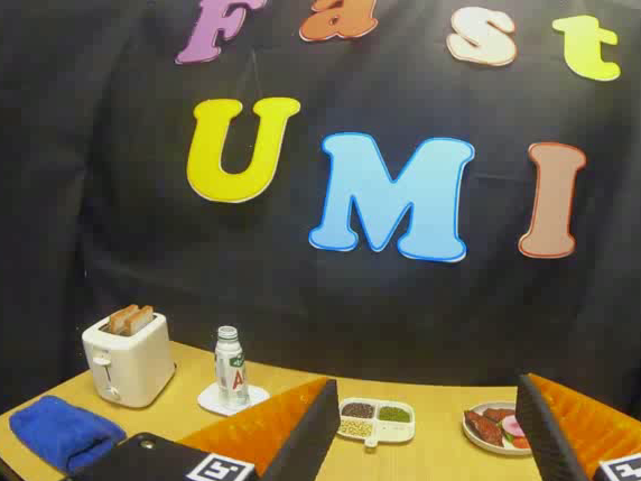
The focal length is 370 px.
Operator: please estimate depth for the white toaster located at [128, 361]
Robot: The white toaster located at [128, 361] sits about 0.57 metres away.
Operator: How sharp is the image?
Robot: Slightly soft, but mostly clear
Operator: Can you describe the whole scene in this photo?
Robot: A wooden-coloured table stands in front of a dark backdrop decorated with large colourful letters. On it are a white toaster holding bread, a bottle on a white base, a folded blue cloth, a divided dish of small foods and a plate of food. Two orange gripper fingers with black edges reach in from the bottom of the view.
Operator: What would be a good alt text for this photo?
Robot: A robot gripper faces a table set with breakfast-like items beneath bright cut-out letters on a black backdrop.
